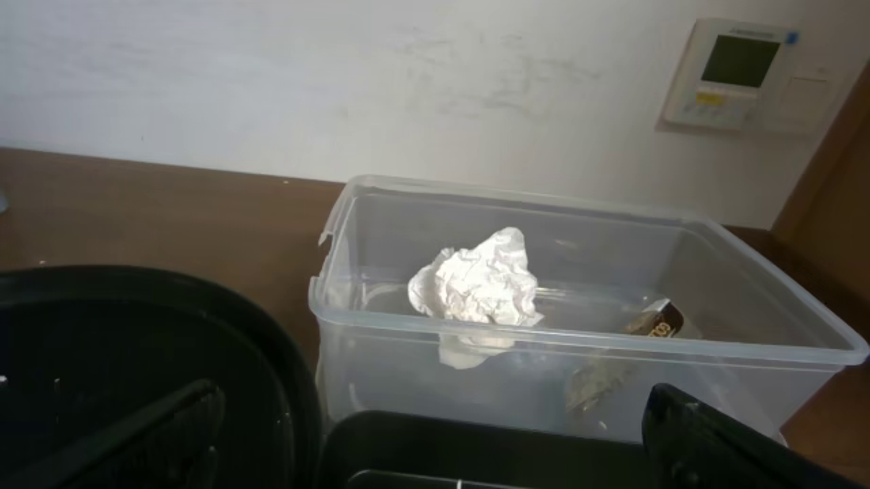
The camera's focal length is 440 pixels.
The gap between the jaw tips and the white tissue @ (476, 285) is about 23.3 centimetres.
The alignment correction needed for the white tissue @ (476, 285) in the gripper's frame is 3.2 centimetres right and 9.2 centimetres down.
